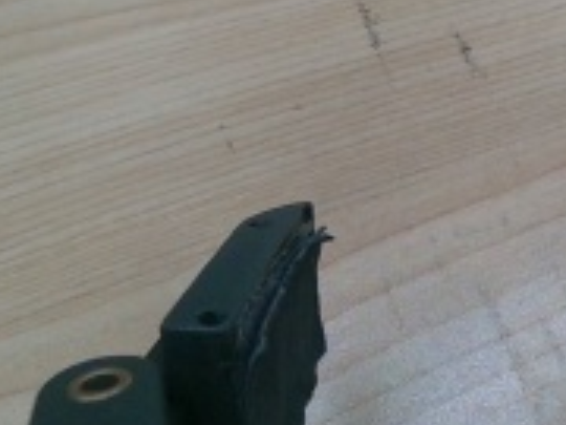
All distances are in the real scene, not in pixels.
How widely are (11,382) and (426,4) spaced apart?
13.3 cm

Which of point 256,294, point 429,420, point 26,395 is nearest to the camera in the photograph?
point 256,294

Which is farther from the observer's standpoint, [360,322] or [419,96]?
[419,96]

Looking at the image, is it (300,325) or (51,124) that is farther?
(51,124)

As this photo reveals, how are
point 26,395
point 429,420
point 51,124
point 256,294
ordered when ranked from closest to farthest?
point 256,294
point 429,420
point 26,395
point 51,124

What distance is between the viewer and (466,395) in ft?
0.430

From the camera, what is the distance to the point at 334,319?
0.145 m

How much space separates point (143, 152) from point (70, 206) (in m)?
0.020

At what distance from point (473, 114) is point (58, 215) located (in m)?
0.100

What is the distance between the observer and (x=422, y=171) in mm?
157

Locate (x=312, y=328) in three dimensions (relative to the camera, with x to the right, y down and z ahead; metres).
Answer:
(0.005, 0.016, 0.097)

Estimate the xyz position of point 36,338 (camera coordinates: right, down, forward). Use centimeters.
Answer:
(-5.0, 2.7, 15.8)

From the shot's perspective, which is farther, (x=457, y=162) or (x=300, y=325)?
(x=457, y=162)

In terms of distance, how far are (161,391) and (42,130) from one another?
0.129 m

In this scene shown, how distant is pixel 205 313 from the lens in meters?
0.075

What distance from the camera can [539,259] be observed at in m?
0.140

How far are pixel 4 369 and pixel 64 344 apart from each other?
1.3cm

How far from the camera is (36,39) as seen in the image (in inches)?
7.90

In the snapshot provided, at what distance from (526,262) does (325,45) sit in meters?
0.079

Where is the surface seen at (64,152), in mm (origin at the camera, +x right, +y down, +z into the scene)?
(-51, -15, 180)

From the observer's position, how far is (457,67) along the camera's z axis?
169mm

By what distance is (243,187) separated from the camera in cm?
16.5

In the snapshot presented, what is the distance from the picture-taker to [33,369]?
0.154 metres
